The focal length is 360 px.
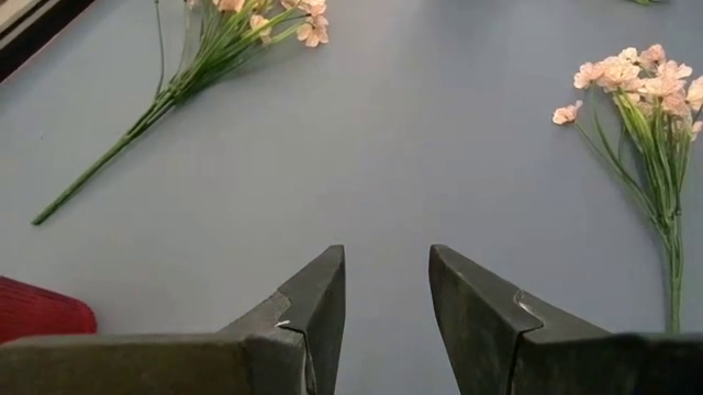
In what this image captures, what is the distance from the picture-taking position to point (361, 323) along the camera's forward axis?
24.3 cm

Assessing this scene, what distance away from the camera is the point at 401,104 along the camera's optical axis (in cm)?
33.8

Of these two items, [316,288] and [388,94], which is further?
[388,94]

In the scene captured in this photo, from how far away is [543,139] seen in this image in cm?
34.0

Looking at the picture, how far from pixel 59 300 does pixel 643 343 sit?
258mm

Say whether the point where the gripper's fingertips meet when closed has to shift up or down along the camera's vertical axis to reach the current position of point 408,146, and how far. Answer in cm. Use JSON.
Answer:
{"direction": "up", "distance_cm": 6.7}

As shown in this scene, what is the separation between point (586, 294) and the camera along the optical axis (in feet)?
0.90

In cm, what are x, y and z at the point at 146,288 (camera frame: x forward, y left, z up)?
(23.6, 13.9, -5.8)

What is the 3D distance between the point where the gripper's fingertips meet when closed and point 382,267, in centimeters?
15.7

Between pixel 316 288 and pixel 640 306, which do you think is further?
pixel 640 306

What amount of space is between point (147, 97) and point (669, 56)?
1.907 ft

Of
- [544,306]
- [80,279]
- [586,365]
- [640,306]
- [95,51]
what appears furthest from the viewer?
[95,51]

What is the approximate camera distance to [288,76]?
337 millimetres

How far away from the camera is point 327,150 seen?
11.98 inches

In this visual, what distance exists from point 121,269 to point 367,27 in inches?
12.72

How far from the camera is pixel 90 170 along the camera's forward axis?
26.7 centimetres

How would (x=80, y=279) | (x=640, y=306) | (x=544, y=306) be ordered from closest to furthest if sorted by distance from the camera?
(x=544, y=306) < (x=80, y=279) < (x=640, y=306)

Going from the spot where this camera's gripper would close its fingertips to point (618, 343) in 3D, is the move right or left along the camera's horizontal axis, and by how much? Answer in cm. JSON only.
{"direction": "right", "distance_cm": 1.9}

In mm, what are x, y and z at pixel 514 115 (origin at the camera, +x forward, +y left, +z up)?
(350, -157, 84)

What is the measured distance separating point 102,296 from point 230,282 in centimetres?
8.0

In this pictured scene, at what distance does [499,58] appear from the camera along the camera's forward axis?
0.39 meters

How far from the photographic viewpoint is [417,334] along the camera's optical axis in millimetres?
244

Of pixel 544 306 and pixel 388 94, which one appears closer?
pixel 544 306

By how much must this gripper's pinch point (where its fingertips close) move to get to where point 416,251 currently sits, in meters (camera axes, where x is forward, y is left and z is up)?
(0.163, -0.037, -0.020)

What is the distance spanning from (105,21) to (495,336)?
1.415 ft

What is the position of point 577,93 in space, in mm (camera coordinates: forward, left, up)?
(376, -237, 114)

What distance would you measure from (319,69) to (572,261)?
28.2 centimetres
